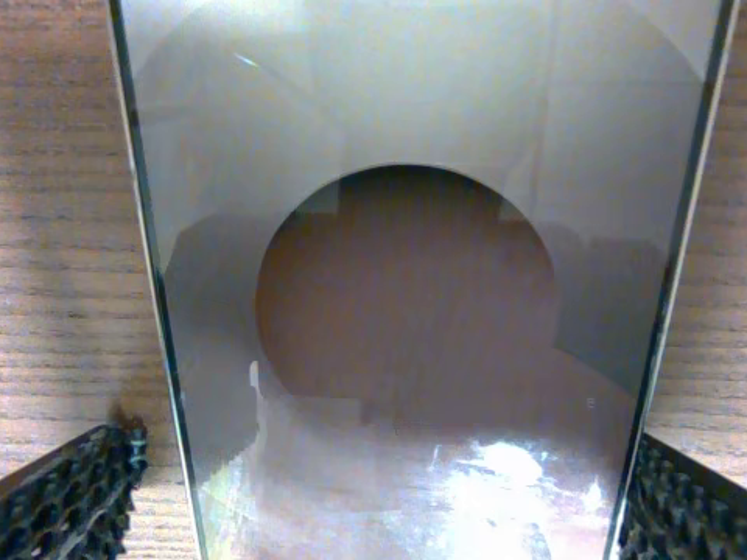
What is the fingertip distance to the phone at (416, 161)?
The gap from the gripper tips to the phone at (416, 161) is around 5.6 cm.
